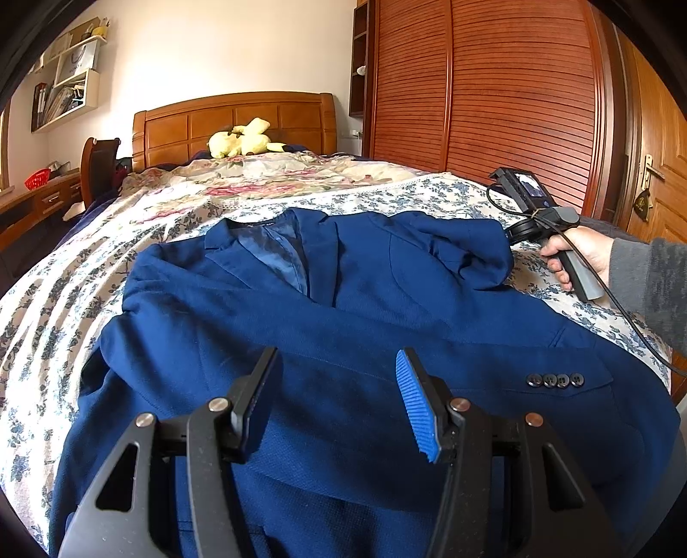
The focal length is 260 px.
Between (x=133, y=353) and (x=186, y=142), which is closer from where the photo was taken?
(x=133, y=353)

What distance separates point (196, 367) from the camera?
147mm

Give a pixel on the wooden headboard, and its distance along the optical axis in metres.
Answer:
[231,120], 1.380 metres

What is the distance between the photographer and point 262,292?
0.257 metres

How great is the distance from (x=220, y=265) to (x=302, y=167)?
1.106m

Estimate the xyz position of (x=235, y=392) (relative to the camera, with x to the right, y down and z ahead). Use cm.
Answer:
(-3.7, 3.8, 8.2)

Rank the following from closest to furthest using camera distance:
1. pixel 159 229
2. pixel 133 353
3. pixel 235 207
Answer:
1. pixel 133 353
2. pixel 159 229
3. pixel 235 207

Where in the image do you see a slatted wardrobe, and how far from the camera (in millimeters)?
(494,107), 696 millimeters

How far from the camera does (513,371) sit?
16.2 cm

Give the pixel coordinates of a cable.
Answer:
(623, 313)

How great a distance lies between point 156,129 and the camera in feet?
3.870

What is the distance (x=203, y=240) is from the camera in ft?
1.292

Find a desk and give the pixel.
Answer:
[43,198]

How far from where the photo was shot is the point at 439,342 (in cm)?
20.5

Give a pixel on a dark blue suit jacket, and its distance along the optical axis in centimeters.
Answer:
(344, 292), 28.3 centimeters

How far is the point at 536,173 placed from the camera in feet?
2.109

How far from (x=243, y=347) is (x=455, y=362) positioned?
0.527 feet

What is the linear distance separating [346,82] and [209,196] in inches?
70.11

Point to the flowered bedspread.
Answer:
(65, 301)

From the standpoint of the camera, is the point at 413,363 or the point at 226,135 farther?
the point at 226,135

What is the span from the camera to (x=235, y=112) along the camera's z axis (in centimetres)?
137.4

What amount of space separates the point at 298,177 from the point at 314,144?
0.902m

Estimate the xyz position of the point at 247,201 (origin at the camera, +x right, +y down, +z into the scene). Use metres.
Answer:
(-0.236, -0.212, 0.615)
